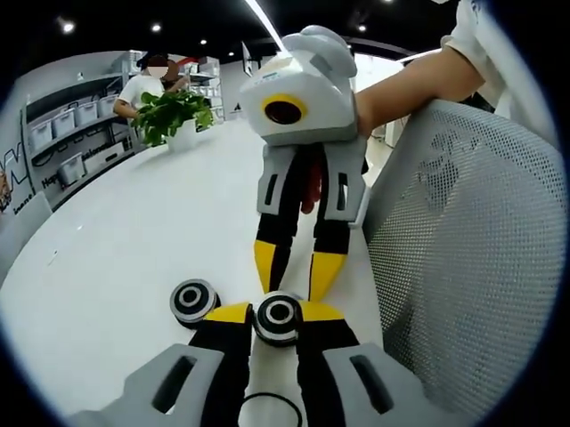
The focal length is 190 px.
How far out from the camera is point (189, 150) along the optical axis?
2.189 feet

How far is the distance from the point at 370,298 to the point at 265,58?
6146mm

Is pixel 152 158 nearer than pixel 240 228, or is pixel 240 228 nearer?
pixel 240 228

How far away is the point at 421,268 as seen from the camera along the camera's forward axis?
132 mm

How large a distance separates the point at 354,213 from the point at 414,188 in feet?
0.38

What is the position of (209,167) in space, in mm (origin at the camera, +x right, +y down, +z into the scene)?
(-184, -127, 444)

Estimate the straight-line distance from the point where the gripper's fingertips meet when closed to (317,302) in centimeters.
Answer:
2.2

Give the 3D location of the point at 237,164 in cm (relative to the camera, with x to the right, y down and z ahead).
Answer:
(-11.0, -13.2, 44.2)

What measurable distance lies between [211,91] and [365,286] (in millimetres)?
4623

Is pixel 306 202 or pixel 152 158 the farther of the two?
pixel 152 158

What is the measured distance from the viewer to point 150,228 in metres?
0.24

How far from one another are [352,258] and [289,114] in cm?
14.7

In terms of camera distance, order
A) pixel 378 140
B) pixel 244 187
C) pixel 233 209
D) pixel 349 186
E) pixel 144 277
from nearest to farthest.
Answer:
pixel 349 186
pixel 144 277
pixel 233 209
pixel 244 187
pixel 378 140

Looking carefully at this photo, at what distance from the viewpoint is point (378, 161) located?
9.802 feet

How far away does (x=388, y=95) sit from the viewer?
0.17 m

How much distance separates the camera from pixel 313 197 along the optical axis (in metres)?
0.18

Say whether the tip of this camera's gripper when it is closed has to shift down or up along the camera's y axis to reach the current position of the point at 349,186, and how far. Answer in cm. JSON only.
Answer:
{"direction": "up", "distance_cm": 8.0}

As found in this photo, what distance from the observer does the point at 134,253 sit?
195 millimetres

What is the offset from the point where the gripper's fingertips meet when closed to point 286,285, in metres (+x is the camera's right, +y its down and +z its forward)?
(0.000, 0.002, 0.045)

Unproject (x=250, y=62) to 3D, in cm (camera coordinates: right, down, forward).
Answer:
(-33.6, -166.6, 149.8)

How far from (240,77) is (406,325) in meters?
5.99

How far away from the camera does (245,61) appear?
4.577 ft

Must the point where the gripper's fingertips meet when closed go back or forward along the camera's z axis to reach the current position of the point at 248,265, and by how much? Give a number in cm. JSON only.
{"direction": "forward", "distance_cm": 6.5}

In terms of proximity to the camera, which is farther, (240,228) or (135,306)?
(240,228)

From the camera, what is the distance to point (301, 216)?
24.6 cm

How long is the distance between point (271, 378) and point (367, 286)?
11.3 centimetres

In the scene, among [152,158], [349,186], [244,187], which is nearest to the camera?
[349,186]
